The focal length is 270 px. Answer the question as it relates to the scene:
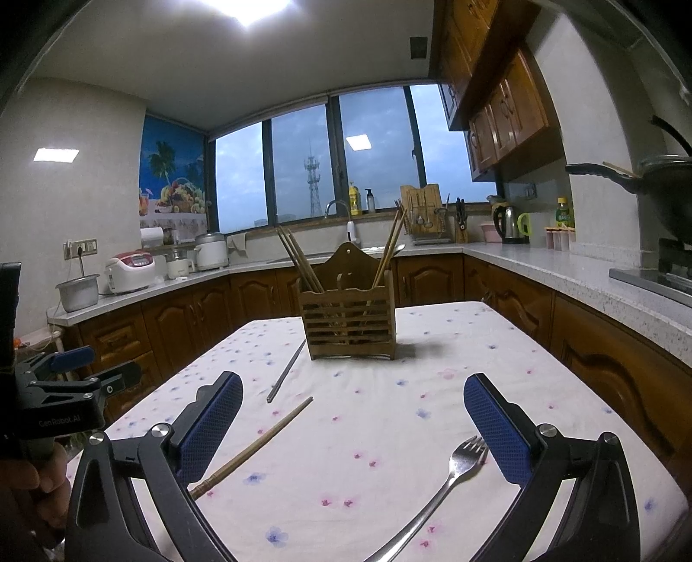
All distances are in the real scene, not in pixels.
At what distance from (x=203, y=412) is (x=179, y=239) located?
7.750 ft

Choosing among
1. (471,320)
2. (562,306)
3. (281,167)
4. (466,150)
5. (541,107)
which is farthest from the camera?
(281,167)

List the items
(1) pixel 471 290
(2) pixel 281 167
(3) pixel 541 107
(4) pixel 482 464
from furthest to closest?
(2) pixel 281 167 → (1) pixel 471 290 → (3) pixel 541 107 → (4) pixel 482 464

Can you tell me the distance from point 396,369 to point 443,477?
208 mm

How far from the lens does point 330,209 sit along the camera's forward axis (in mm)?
2079

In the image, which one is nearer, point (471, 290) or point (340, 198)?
point (471, 290)

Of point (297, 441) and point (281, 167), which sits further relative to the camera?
point (281, 167)

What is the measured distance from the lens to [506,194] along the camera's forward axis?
5.727 ft

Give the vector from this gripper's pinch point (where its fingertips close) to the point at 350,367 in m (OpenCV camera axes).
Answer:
(-0.002, 0.074, 0.277)

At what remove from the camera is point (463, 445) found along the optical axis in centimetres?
20.6

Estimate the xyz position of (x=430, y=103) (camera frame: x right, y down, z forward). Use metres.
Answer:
(0.657, -1.604, 1.741)

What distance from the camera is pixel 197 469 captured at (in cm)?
5.9

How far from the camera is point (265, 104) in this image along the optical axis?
1.89m

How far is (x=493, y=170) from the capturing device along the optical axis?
1.38m

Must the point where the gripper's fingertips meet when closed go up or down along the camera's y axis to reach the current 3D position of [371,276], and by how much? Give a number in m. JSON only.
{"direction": "up", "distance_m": 0.070}

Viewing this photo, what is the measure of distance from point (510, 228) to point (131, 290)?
81.78 inches

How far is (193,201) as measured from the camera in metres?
2.04

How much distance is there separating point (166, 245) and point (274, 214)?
976mm

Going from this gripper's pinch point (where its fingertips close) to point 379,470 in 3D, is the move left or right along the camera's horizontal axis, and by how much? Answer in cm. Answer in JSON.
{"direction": "right", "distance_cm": 2.3}

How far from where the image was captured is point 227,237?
84.37 inches

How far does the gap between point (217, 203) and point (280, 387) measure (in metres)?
2.51

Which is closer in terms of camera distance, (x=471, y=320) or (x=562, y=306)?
(x=562, y=306)

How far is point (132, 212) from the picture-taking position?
50.64 inches

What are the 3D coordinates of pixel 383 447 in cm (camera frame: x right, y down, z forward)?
(3.1, 14.7, 23.0)

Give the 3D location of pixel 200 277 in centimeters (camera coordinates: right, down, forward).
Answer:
(-85.1, -10.5, 134.2)

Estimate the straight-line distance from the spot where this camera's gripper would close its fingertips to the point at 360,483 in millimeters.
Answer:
136

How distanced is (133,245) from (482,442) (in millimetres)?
1991
